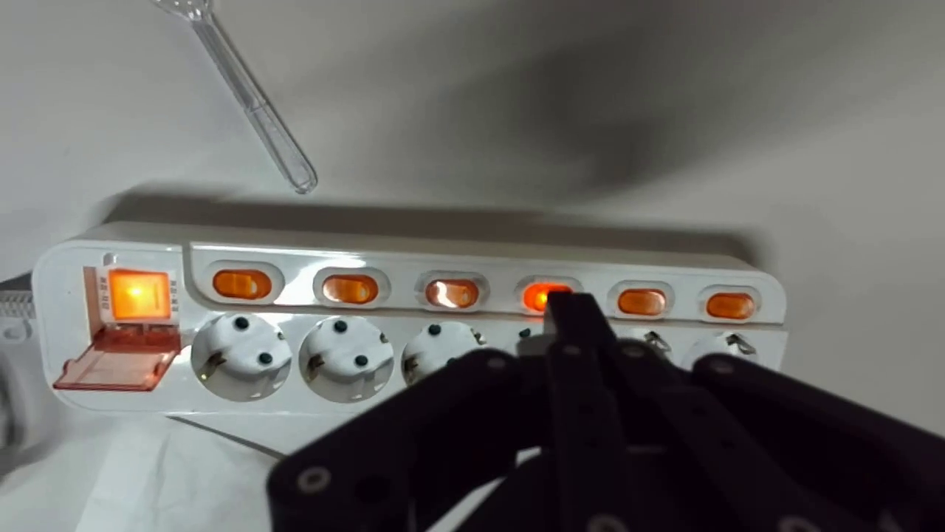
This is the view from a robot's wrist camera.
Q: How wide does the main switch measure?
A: approximately 22 mm
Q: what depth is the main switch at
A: approximately 212 mm
